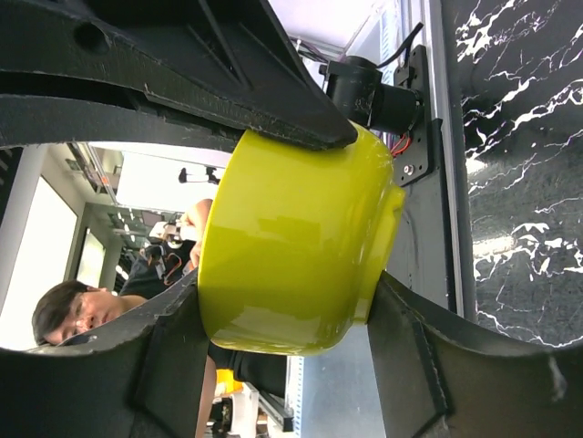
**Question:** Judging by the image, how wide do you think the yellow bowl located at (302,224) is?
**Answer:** 5.9 centimeters

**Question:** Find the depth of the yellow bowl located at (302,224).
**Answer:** 10.7 centimeters

